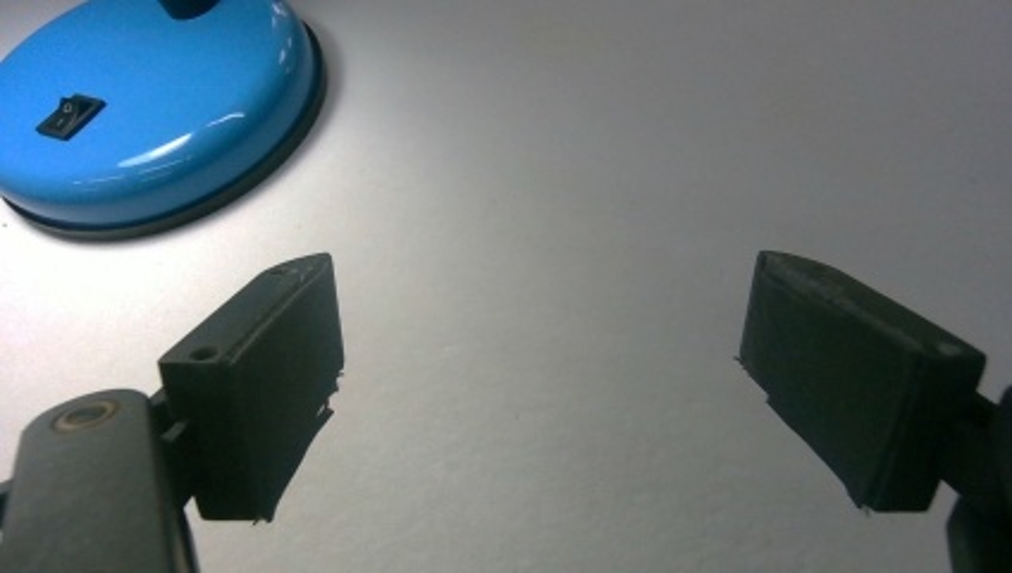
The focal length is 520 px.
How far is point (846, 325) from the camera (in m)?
0.073
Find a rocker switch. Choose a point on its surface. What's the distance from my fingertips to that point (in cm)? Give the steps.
Where the fingertips would meet: pixel (546, 316), depth ≈ 11.2 cm
Rocker switch: pixel (68, 115), depth ≈ 19.6 cm
Forward = object depth - fingertip depth = 19.6 - 11.2 = 8.4 cm
Right of the fingertips ≈ -17.5 cm
Down from the fingertips ≈ -7.1 cm
Distance = √(forward² + right² + down²) = √(8.4² + (-17.5)² + (-7.1)²) = 20.7 cm
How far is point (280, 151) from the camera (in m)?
0.206
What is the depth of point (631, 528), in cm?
13.3
